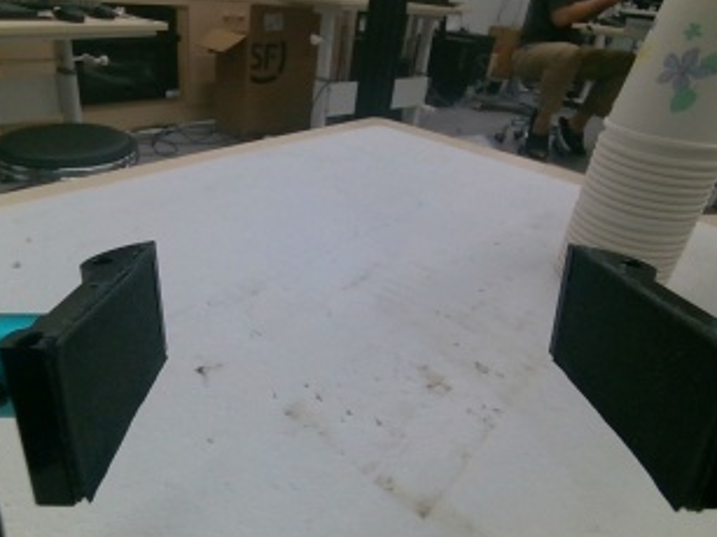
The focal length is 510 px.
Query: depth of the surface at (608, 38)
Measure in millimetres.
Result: about 2709 mm
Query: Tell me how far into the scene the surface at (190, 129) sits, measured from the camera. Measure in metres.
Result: about 2.662 m
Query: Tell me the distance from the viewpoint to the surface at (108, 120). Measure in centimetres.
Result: about 244.4 cm
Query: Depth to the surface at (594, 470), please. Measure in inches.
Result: about 9.0 in
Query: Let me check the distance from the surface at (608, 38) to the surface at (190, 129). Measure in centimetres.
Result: about 223.0 cm
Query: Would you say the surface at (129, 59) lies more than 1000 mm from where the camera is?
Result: yes
